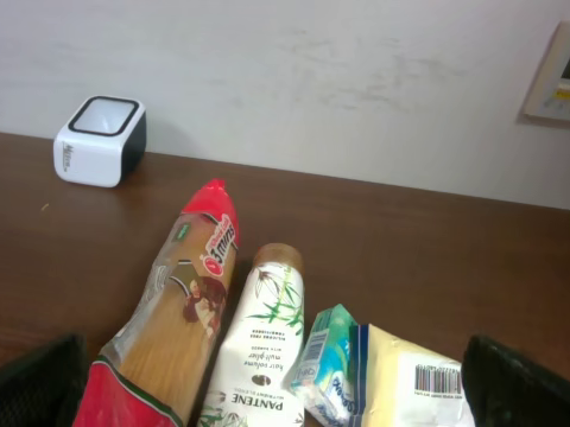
Relative to the gripper, the teal packet at column 322, row 387 is on the right.
Relative to the gripper, the bottle at column 251, row 401 is on the left.
The fingertips would draw level with the bottle at column 251, row 401 after a forward move of 3.9 inches.
The along-axis distance from the fingertips to the teal packet at column 322, row 387 works out to 3.9 inches.
